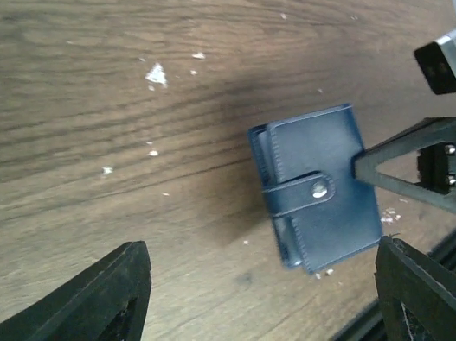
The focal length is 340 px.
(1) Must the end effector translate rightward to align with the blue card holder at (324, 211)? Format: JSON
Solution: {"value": true}
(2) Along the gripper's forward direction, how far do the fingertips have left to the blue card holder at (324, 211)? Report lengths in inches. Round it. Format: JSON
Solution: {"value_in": 4}
